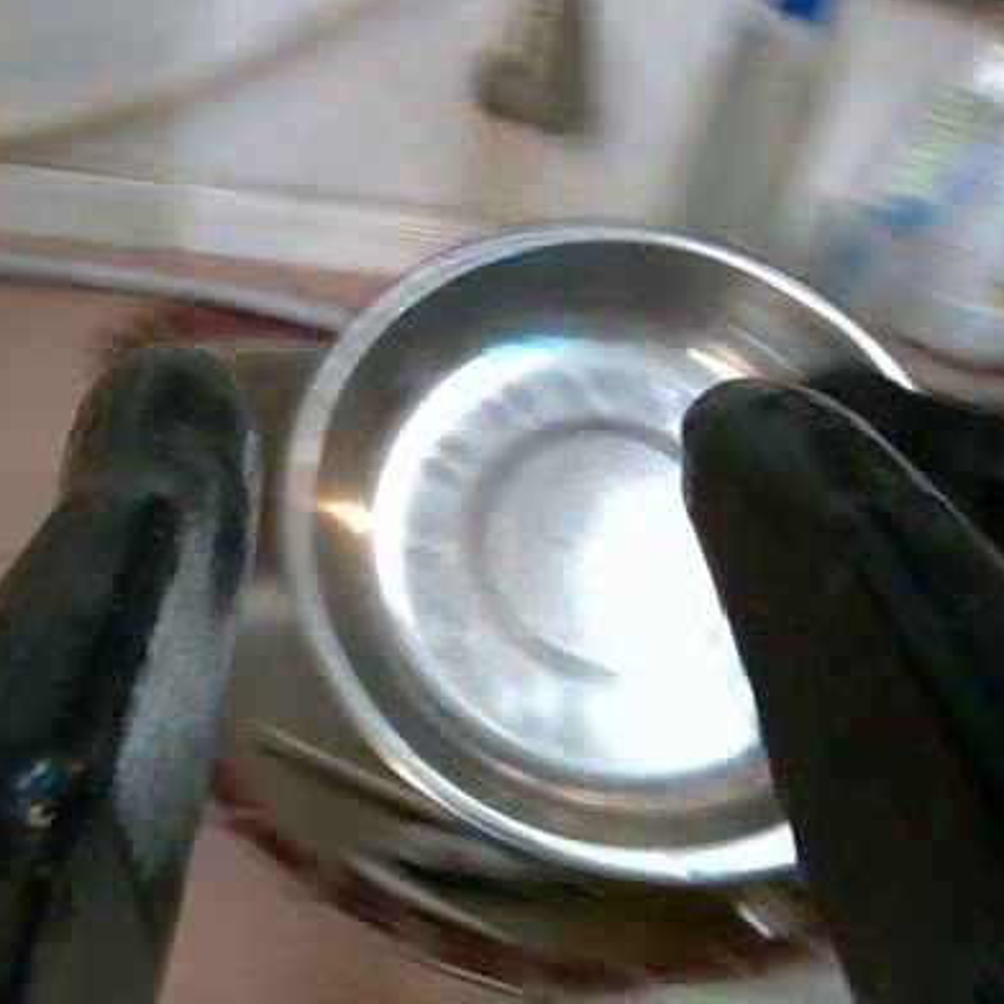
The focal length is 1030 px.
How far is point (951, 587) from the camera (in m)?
0.07
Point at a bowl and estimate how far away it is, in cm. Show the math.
Position in the image: (516, 626)
Edges: (499, 836), (636, 232)
Size in the image = sqrt((636 - 499)^2 + (836 - 232)^2) = 619 px
Actual size: about 14.1 cm
Distance = focal length * actual size / size in the image = 1030 * 14.1 / 619 = 23.5 cm
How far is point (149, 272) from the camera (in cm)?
44.3
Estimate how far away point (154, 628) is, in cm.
6.4
